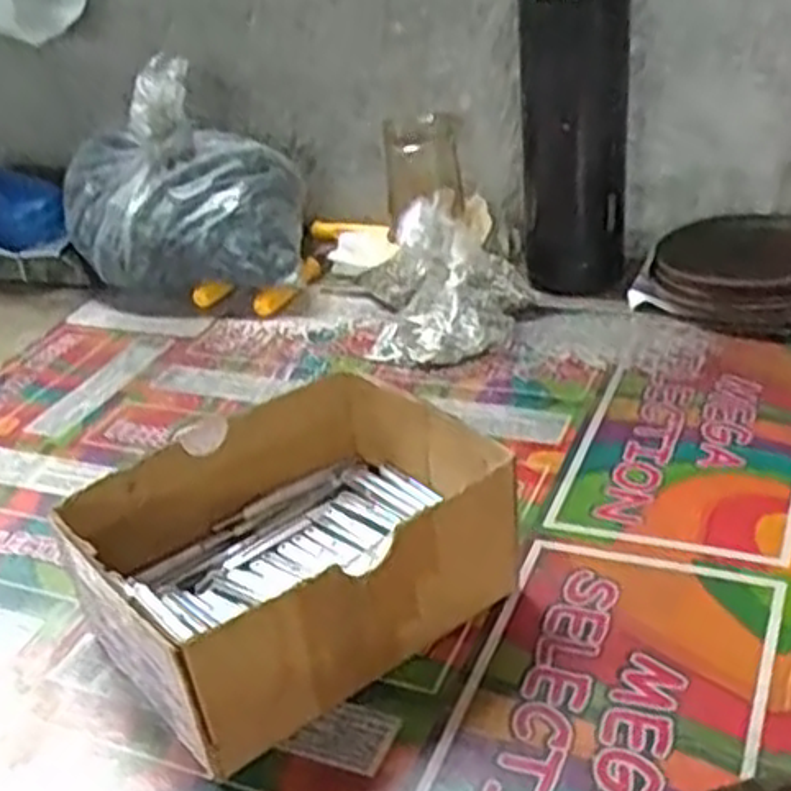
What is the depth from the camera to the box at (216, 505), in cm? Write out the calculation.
Opposite edges: (133, 686), (503, 445)
True size across the line of sight ≈ 18.8 cm
Size in pixels = sqrt((503 - 133)^2 + (686 - 445)^2) = 442 px
Focal length ≈ 1010 px
Distance from the camera = focal length * true size / size in pixels = 1010 * 18.8 / 442 = 43.0 cm
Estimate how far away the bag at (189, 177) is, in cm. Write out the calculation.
Opposite edges: (63, 183), (305, 183)
True size across the line of sight ≈ 17.0 cm
Size in pixels = 305 - 63 = 242 px
Distance from the camera = focal length * true size / size in pixels = 1010 * 17.0 / 242 = 71.0 cm
